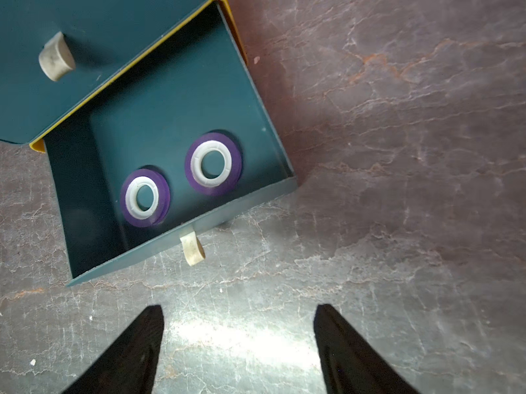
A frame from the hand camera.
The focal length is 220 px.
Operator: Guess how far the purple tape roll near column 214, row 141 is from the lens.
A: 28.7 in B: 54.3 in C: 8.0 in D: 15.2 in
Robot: C
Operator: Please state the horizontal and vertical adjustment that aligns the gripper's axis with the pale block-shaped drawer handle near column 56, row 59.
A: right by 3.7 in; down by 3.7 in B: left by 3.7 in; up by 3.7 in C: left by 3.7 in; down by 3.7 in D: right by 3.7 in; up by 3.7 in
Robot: B
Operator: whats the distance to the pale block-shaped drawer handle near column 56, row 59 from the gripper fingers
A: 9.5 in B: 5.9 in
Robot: B
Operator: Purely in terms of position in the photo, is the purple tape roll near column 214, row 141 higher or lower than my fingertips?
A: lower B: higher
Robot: B
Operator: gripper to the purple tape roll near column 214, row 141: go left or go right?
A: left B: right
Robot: A
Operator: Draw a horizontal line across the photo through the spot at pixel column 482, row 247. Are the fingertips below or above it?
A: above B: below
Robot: B
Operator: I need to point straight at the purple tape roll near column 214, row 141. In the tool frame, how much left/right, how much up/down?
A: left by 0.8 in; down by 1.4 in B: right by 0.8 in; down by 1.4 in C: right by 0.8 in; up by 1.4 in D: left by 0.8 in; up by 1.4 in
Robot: D
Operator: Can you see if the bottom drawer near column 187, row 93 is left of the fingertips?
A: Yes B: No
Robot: A
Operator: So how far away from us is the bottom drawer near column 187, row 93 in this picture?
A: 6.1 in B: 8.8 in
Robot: B
